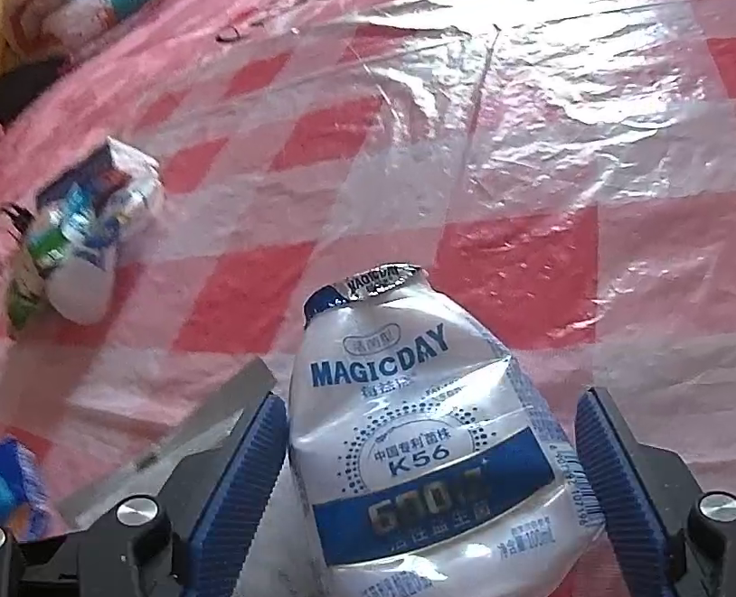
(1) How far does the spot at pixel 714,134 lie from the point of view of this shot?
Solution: 17.2 cm.
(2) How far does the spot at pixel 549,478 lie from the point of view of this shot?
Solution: 10.0 cm.
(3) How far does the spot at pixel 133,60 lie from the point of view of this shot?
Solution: 121.6 cm.
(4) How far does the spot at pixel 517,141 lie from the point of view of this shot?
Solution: 21.8 cm.
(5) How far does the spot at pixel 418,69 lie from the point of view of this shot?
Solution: 29.9 cm.
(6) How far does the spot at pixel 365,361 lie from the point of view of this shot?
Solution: 13.1 cm.
